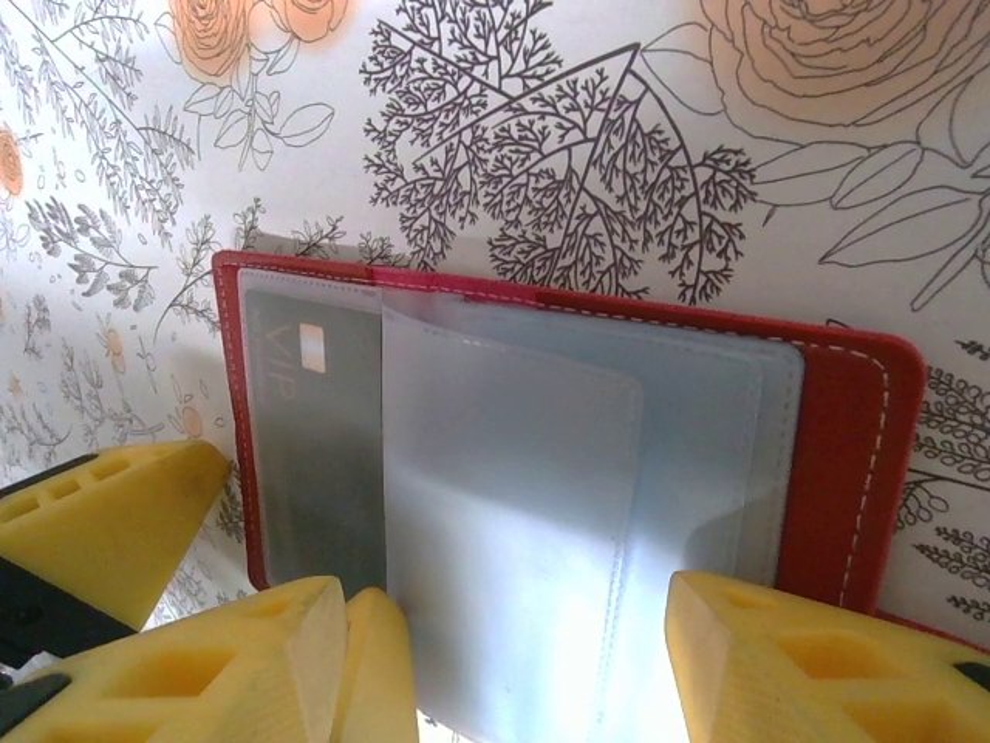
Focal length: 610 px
For the fingers to point straight at the dark VIP card at (314, 355), how much horizontal and vertical travel is needed?
(A) 4.4 cm to the left, then 1.5 cm up
(B) 4.4 cm to the right, then 1.5 cm up
=> (A) 4.4 cm to the left, then 1.5 cm up
How far forward must the end effector still travel before its fingertips come level with the dark VIP card at (314, 355)?
(A) 6.1 cm
(B) 3.3 cm
=> (A) 6.1 cm
